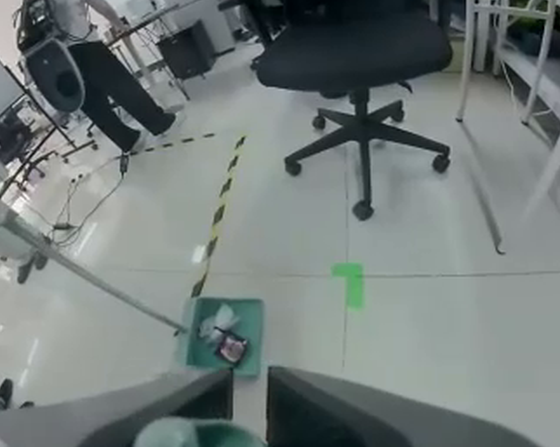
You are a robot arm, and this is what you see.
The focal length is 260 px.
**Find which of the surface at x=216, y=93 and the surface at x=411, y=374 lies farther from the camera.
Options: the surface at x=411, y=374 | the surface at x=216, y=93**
the surface at x=216, y=93

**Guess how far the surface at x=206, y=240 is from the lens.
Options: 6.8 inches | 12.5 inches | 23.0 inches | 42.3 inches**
42.3 inches

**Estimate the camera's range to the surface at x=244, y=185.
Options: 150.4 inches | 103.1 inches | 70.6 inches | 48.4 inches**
48.4 inches

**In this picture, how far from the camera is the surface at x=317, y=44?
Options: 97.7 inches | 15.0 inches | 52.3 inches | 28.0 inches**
28.0 inches

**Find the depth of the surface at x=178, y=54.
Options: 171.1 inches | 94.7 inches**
94.7 inches

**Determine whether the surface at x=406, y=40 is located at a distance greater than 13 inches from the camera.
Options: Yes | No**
Yes

